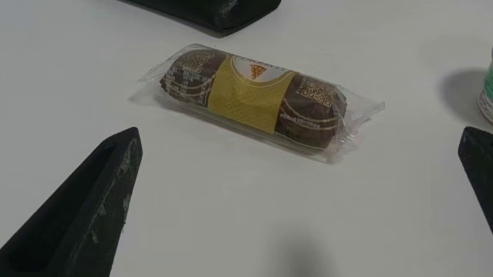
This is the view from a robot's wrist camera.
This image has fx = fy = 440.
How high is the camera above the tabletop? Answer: The camera is 18.0 cm above the tabletop.
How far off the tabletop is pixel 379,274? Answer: Relative to the tabletop, the height of pixel 379,274 is 0.0 cm.
